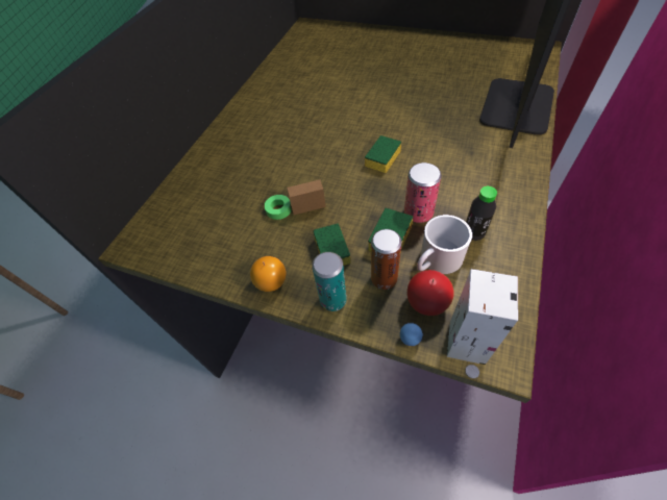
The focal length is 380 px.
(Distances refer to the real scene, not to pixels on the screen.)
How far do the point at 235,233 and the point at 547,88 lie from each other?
948 mm

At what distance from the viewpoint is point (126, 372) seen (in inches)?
63.96

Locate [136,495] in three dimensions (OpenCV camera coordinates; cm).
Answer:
(-70.0, 87.0, 136.1)

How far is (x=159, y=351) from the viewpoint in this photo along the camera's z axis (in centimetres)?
166.7

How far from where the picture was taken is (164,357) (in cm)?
164.9

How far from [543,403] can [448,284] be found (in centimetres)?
81.1

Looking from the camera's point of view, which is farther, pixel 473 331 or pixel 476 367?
pixel 476 367

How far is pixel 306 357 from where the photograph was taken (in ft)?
5.243

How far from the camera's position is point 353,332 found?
0.719 metres

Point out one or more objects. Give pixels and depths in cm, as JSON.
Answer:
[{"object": "sponge", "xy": [383, 153], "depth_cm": 94.6}, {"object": "monitor", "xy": [510, 90], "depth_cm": 108.7}, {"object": "box", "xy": [483, 316], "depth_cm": 53.0}]

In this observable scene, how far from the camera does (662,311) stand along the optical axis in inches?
28.49

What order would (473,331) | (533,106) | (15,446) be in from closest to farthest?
(473,331) → (533,106) → (15,446)

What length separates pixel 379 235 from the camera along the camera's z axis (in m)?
0.676

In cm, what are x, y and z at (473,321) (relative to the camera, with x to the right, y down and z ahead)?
(20.0, 10.2, 54.9)

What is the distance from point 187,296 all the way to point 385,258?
0.796 meters

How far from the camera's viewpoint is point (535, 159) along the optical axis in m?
0.937

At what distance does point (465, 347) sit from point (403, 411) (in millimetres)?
938

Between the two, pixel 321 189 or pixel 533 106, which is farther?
pixel 533 106
